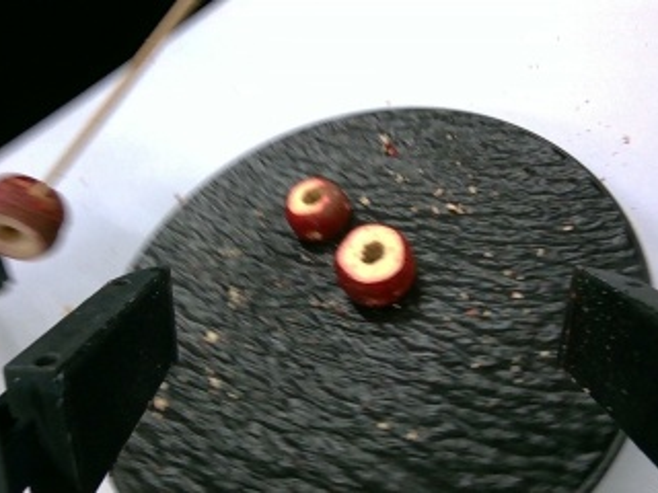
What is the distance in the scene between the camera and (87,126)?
1.347 feet

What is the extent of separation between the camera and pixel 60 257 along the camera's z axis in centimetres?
28.6

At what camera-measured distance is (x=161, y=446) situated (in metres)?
0.157

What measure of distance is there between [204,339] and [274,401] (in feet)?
0.150

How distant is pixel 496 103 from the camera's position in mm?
245

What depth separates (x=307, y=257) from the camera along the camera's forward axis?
0.669 feet

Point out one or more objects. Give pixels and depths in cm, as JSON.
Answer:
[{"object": "black plate", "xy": [510, 411], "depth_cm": 13.1}]

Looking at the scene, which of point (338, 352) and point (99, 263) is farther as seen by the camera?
point (99, 263)

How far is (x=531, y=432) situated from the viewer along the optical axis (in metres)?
0.124

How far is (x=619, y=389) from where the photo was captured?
0.079m

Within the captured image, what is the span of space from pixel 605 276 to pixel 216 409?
0.136m

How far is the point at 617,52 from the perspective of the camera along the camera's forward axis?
0.790 ft

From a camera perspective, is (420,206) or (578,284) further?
(420,206)

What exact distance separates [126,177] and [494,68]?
259 mm

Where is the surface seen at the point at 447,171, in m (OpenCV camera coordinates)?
(0.054, -0.034, 0.203)

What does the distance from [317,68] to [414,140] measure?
151 mm

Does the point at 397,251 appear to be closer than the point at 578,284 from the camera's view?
No

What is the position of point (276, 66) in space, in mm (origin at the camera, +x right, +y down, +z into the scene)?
(-43, -146, 361)
